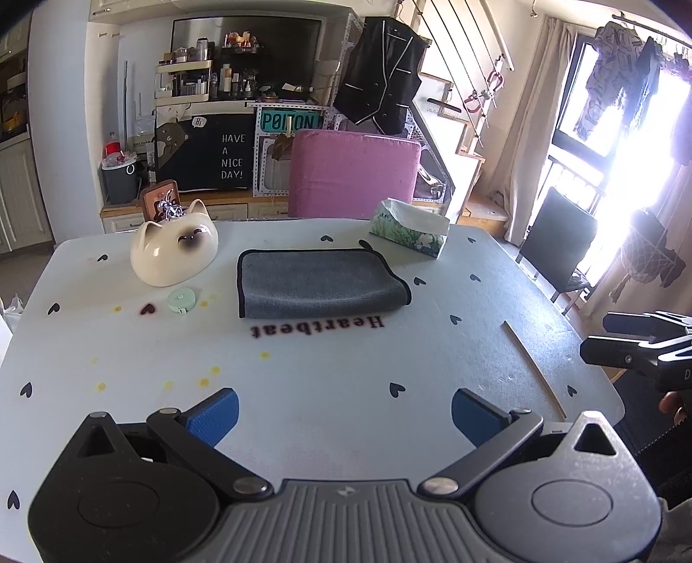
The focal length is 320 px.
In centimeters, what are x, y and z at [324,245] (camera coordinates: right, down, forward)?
(-4.3, -15.0, 68.9)

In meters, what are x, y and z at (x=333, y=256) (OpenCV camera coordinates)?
(-0.023, -0.119, 0.650)

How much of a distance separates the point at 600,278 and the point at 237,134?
8.841 ft

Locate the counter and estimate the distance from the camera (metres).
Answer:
(346, 368), 0.468 metres

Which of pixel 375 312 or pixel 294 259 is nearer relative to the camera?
pixel 375 312

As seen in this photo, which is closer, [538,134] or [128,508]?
[128,508]

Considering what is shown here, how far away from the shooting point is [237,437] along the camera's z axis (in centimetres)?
36.2

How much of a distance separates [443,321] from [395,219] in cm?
25.1

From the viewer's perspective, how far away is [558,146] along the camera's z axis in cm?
203.2

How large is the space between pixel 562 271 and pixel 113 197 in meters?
2.680

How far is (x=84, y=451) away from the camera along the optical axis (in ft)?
0.213

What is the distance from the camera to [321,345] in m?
0.491

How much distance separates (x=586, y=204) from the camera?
2.010m

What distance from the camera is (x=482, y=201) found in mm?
2660

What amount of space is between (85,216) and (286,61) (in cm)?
161.5

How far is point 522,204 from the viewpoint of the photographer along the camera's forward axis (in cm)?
246.5

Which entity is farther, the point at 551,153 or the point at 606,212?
the point at 551,153

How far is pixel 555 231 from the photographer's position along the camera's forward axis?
139.9 cm

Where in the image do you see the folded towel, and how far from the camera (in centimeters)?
[318,284], 57.5 centimeters
